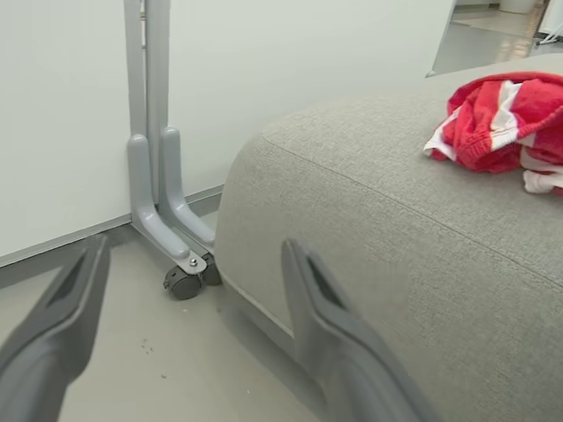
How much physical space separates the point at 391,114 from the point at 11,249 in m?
0.604

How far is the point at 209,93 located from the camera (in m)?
0.820

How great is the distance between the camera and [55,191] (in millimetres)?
659

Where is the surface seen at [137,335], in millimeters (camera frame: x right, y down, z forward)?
(-222, 197, 648)

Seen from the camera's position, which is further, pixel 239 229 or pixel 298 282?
pixel 239 229

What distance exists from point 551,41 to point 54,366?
4381 millimetres

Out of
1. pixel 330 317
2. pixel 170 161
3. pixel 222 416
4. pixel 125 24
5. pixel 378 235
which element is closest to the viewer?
pixel 330 317

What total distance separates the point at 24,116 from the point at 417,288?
554 millimetres

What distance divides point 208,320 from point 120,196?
27.9 centimetres

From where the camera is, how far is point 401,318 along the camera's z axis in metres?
0.439

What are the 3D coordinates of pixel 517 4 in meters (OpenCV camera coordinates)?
(2.179, -1.936, 4.619)

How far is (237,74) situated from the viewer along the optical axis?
85.2 centimetres

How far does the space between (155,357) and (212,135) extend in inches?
17.79

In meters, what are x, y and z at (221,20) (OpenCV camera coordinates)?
(-0.104, -0.335, 0.767)

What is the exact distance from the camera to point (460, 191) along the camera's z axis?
44.9 cm

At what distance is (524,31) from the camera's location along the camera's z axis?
413.8 centimetres

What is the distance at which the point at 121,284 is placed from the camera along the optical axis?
730 mm

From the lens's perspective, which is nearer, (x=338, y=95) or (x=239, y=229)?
(x=239, y=229)

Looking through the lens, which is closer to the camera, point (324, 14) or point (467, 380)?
point (467, 380)

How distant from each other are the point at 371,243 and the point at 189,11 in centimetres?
50.4

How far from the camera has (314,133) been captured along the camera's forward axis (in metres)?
0.545

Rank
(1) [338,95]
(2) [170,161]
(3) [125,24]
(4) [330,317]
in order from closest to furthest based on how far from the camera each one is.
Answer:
(4) [330,317]
(3) [125,24]
(2) [170,161]
(1) [338,95]

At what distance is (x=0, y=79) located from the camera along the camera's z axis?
0.527 metres
